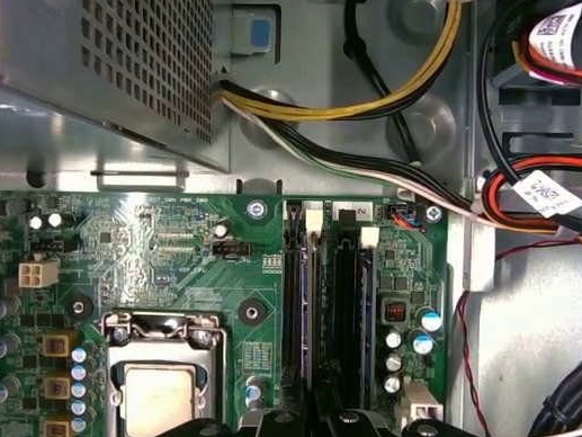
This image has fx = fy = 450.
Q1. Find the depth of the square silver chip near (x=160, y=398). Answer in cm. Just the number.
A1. 18.3

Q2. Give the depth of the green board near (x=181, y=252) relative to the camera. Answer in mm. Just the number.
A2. 188

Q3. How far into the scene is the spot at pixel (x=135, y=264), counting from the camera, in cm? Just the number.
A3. 18.8

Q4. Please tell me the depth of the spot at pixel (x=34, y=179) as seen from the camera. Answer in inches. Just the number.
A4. 7.6

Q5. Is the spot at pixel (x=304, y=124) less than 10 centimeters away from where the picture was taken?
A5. nope

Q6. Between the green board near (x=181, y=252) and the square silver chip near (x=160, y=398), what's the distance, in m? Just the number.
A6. 0.060

